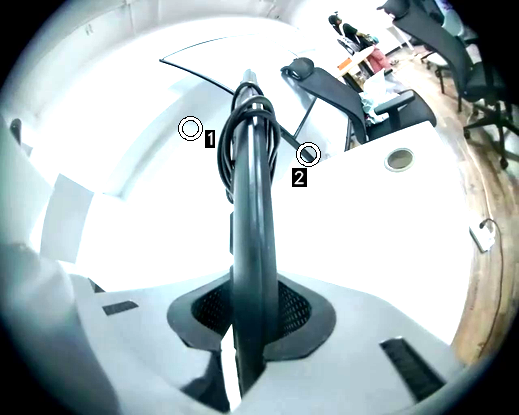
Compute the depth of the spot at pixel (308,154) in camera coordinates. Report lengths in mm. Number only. 558
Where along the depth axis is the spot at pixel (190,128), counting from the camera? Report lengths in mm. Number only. 627
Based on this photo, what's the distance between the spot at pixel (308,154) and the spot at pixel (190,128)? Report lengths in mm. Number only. 714
